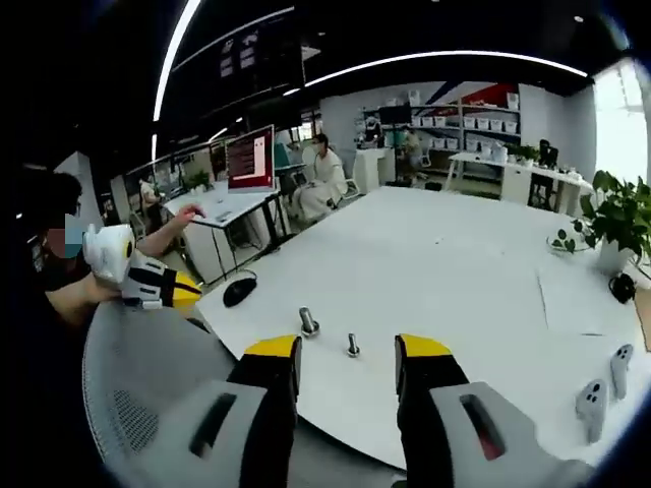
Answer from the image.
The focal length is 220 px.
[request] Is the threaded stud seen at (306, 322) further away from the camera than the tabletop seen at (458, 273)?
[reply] No.
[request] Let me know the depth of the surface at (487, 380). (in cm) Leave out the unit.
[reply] 23.2
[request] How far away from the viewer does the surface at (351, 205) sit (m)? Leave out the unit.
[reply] 1.062
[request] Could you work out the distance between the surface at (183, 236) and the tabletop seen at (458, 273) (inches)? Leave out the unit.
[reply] 96.4
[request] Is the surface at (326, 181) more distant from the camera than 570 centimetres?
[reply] No.
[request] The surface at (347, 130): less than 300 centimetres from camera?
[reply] No.
